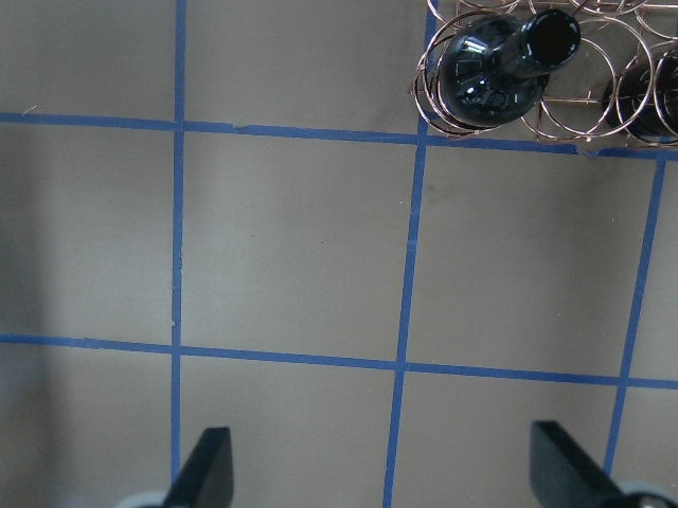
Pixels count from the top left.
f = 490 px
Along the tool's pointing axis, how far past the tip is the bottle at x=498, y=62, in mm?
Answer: 131 millimetres
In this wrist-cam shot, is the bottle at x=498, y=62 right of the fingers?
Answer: yes
